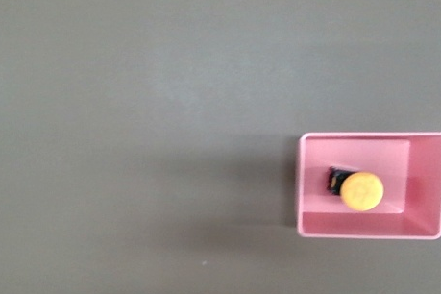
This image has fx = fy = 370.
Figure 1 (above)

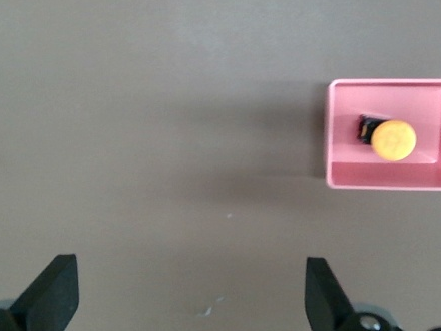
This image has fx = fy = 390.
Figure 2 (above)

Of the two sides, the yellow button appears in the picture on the right.
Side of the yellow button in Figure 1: right.
